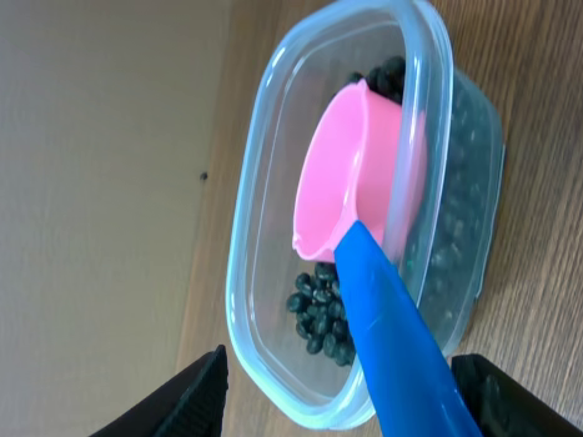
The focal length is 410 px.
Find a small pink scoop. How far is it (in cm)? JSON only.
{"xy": [365, 145], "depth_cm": 14.0}
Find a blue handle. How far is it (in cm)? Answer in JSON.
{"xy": [422, 413], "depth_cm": 7.9}
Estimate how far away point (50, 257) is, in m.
0.406
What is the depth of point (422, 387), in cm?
8.2
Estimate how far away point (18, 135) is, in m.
0.376
